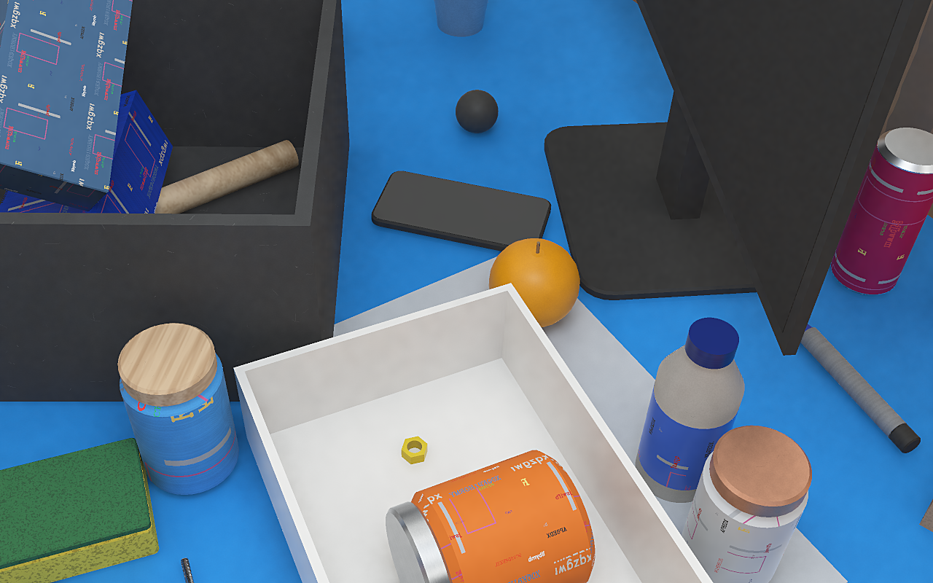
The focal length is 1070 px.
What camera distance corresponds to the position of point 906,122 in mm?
955

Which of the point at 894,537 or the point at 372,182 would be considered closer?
the point at 894,537

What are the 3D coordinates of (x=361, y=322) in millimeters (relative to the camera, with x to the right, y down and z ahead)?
(-81, 24, 821)

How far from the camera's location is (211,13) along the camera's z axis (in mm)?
865

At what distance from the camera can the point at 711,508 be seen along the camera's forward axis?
0.622m

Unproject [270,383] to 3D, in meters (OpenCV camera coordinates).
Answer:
(-0.129, 0.061, 0.705)

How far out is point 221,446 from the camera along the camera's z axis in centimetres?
69.1

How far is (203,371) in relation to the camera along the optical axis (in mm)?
644

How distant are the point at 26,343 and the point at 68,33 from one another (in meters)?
0.223

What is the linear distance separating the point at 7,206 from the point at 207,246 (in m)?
0.245

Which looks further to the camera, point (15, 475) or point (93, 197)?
point (93, 197)

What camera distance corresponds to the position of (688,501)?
715 mm

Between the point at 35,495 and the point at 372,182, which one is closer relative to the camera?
the point at 35,495

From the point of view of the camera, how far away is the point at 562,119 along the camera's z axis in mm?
1016

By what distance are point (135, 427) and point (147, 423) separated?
1.9 cm

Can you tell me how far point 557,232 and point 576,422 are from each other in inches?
9.76

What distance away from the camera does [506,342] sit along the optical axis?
77.6 centimetres
